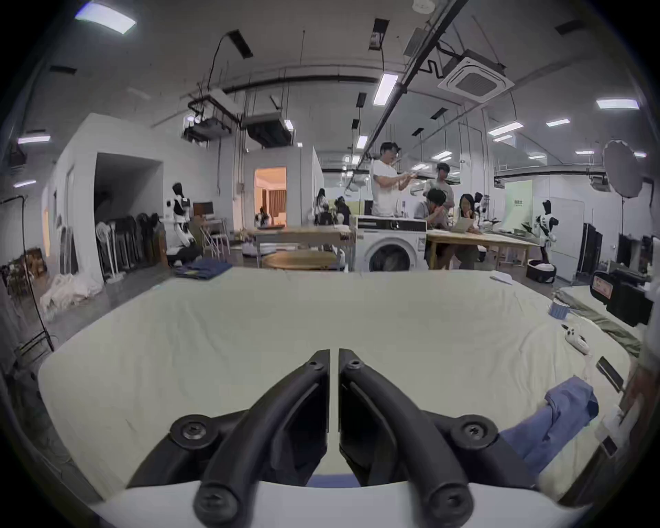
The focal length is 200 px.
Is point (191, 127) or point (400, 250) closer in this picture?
point (400, 250)

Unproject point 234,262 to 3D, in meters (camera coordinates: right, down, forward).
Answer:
(-1.792, -0.035, 3.386)

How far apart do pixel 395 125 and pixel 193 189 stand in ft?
27.709

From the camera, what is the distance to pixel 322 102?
219.66 inches

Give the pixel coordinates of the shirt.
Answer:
(557,425)

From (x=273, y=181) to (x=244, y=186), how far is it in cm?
97.7

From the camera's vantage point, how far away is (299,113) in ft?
20.665

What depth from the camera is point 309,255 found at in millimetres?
2037

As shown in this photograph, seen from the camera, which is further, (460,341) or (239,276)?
(239,276)

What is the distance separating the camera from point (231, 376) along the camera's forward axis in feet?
1.032

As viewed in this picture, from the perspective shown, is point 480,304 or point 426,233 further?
point 426,233

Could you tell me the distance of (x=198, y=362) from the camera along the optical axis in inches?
12.90

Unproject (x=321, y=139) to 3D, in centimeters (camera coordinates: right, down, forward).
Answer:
(-38.6, -564.9, 769.9)

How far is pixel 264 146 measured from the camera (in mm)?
5353

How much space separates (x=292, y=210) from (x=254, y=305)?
5.873 m

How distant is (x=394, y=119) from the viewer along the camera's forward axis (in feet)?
21.752

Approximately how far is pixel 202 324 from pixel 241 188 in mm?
6361

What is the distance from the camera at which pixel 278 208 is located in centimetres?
622.6
